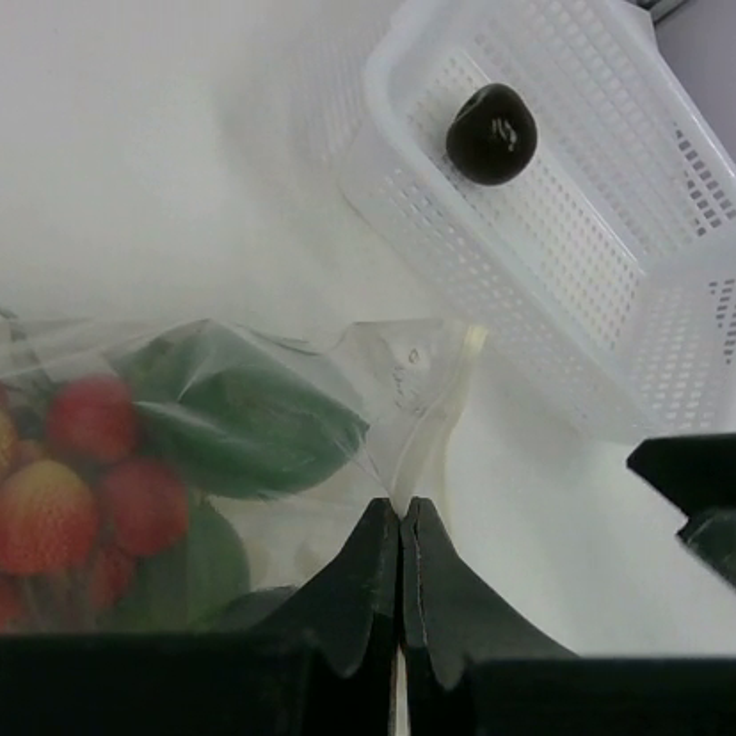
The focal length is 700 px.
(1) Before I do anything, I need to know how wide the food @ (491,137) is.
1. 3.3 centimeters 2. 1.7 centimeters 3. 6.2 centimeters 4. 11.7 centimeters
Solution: 3. 6.2 centimeters
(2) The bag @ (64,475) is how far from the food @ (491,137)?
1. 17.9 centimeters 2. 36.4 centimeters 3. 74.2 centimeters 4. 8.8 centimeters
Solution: 2. 36.4 centimeters
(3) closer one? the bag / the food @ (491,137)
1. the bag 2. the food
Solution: 1. the bag
